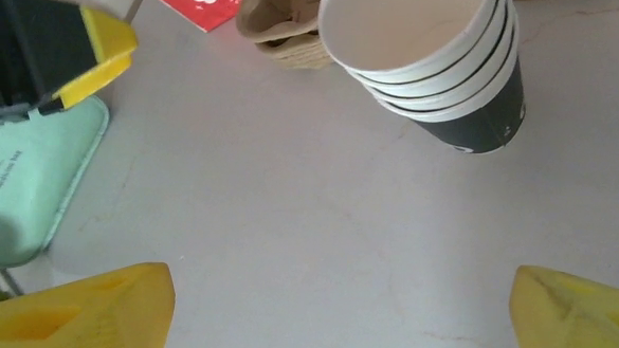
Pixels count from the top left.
(1) Is the gripper to the left of the white paper cup at column 407, row 3 in the image? Return JSON.
Solution: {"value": true}
(2) If the hand keeps moving straight where it points, how far until the fingertips are level with the white paper cup at column 407, row 3, in cm? Return JSON.
Solution: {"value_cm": 13.5}
(3) up or down in the picture so the gripper points at the white paper cup at column 407, row 3
Return JSON.
Solution: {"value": "up"}
